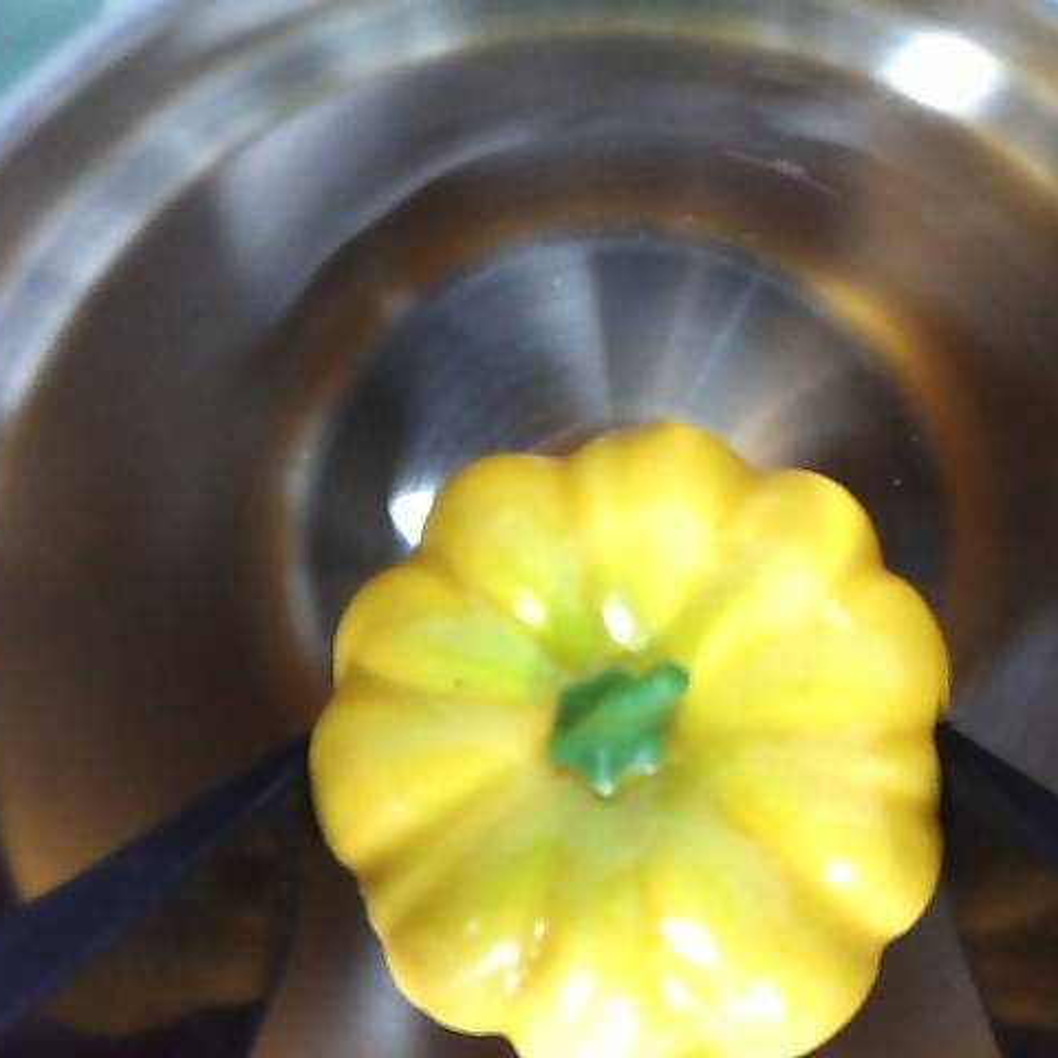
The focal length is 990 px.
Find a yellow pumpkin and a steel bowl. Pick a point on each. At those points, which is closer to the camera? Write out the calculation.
Yellow pumpkin: pixel (627, 752), depth ≈ 9.9 cm
Steel bowl: pixel (166, 439), depth ≈ 14.2 cm
Compare the depths: 9.9 < 14.2
Closer: yellow pumpkin
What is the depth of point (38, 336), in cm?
11.7
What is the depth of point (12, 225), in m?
0.109
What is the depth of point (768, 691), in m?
0.108
